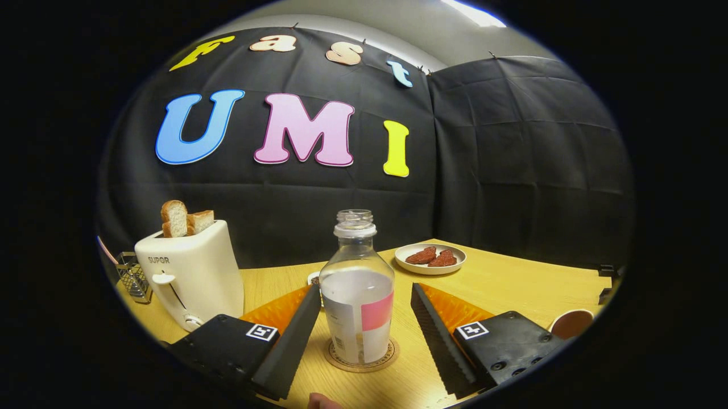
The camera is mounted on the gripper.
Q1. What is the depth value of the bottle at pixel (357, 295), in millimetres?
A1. Close to 119 mm.

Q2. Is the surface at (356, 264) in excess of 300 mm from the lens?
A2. no

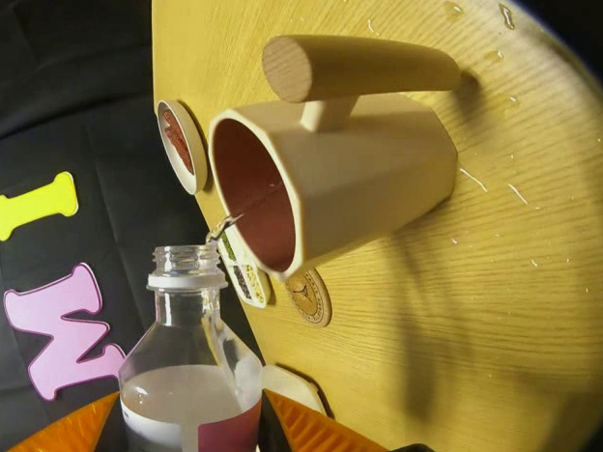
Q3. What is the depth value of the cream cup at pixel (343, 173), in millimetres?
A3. Close to 106 mm.

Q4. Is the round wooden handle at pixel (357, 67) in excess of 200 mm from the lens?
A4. no

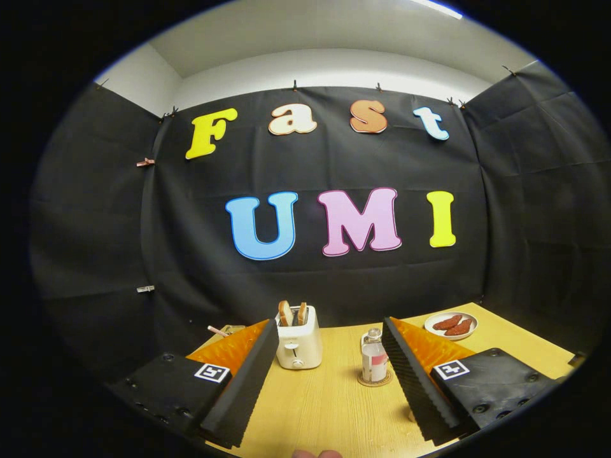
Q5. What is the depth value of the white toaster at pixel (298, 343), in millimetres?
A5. Close to 461 mm.

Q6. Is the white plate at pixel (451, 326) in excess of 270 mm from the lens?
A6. yes

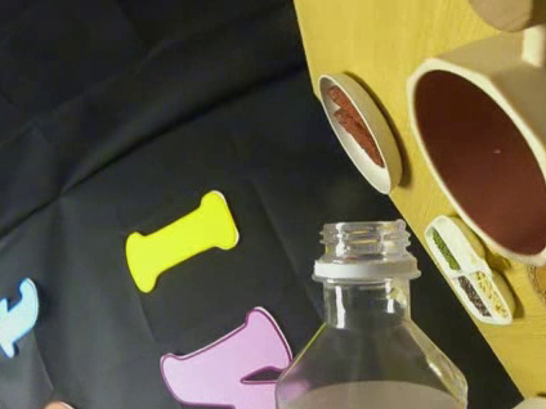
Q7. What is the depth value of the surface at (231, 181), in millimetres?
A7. Close to 986 mm.

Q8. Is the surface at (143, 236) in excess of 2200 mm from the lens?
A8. no

